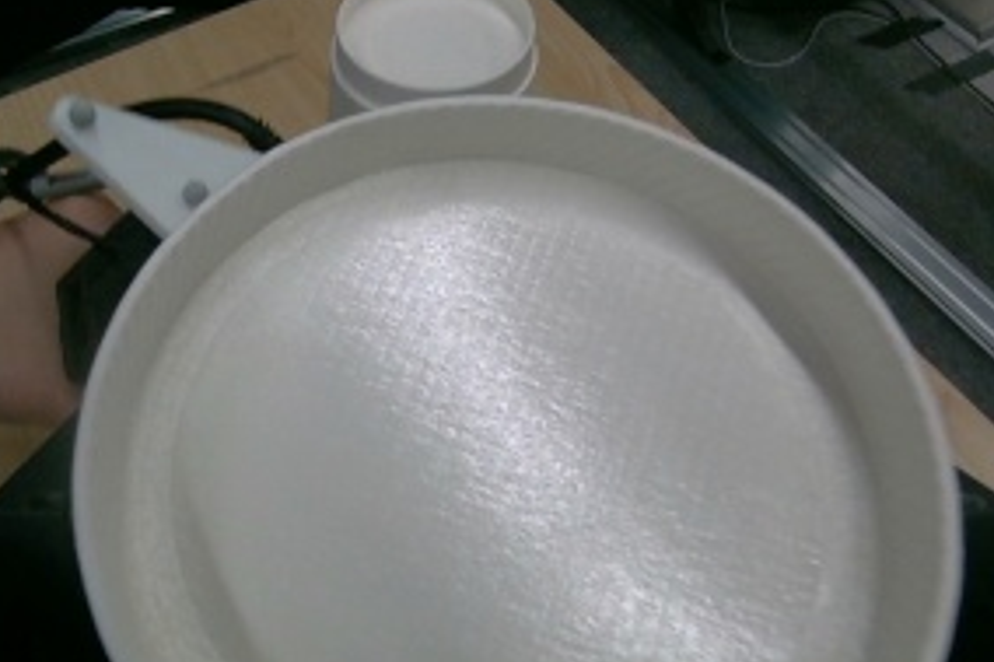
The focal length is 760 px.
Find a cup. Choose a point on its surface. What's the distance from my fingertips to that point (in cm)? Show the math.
Where the fingertips would meet: pixel (453, 429), depth ≈ 11.2 cm
Cup: pixel (435, 26), depth ≈ 22.8 cm
Ahead = object depth - fingertip depth = 22.8 - 11.2 = 11.6 cm
Right of the fingertips ≈ 0.4 cm
Down from the fingertips ≈ -11.3 cm
Straight-line distance = √(ahead² + right² + down²) = √(11.6² + 0.4² + (-11.3)²) = 16.2 cm
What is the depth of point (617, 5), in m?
1.519
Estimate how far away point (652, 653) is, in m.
0.069
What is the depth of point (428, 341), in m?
0.080
